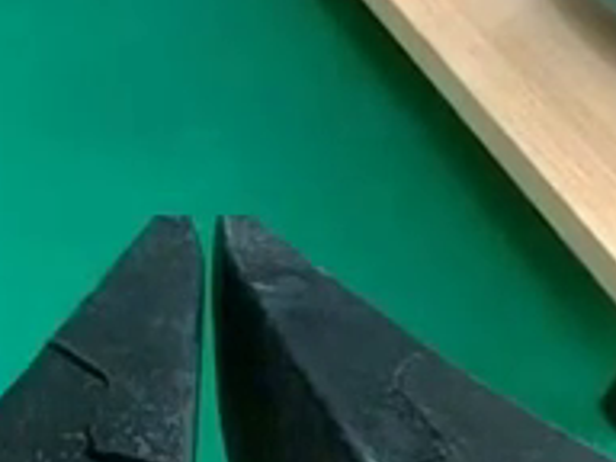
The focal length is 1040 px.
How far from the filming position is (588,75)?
34.7cm

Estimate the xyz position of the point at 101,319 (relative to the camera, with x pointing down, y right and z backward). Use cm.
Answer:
(0.7, -1.6, -8.1)

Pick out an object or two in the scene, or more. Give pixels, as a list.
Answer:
- mat (206, 245)

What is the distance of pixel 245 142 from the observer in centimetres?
37.6

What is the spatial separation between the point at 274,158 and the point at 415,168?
0.162 ft

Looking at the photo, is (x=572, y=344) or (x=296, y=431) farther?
(x=572, y=344)

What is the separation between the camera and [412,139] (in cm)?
38.7

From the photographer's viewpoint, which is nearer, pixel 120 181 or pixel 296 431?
pixel 296 431

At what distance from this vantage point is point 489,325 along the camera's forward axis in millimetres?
339

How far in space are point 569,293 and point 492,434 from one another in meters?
0.292

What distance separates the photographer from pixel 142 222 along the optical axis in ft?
1.137

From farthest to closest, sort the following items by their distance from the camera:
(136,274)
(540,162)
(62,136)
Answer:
(62,136) → (540,162) → (136,274)

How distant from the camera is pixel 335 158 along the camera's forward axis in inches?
14.82

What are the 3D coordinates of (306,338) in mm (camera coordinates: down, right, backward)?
(8, 0, -80)

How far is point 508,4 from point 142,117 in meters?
0.133

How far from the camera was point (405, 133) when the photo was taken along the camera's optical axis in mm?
389

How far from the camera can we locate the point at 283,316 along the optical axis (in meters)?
0.084

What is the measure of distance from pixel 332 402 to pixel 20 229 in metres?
0.284
